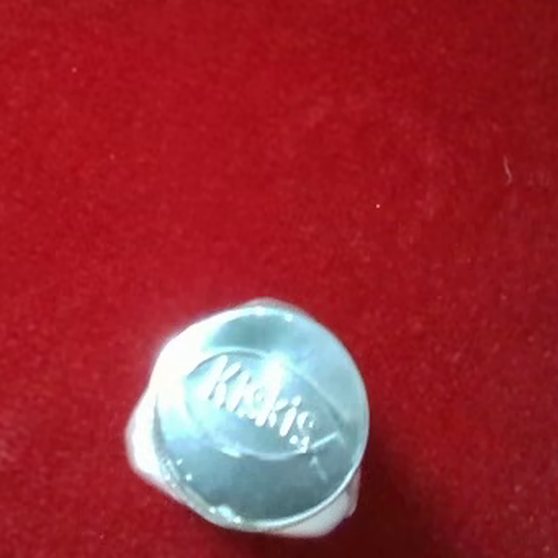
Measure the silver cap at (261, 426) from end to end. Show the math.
Actual span ≈ 3.0 cm
Endpoints: (224, 313), (294, 524)
Span in the image = sqrt((294 - 224)^2 + (524 - 313)^2) = 222 px
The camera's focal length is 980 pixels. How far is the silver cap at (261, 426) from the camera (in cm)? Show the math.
Distance from the camera = focal length * actual span / span in the image = 980 * 3.0 / 222 = 13.2 cm
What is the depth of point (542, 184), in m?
0.233
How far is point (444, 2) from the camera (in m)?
0.247
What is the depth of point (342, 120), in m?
0.238
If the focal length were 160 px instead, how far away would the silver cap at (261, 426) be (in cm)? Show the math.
Distance from the camera = focal length * actual span / span in the image = 160 * 3.0 / 222 = 2.2 cm
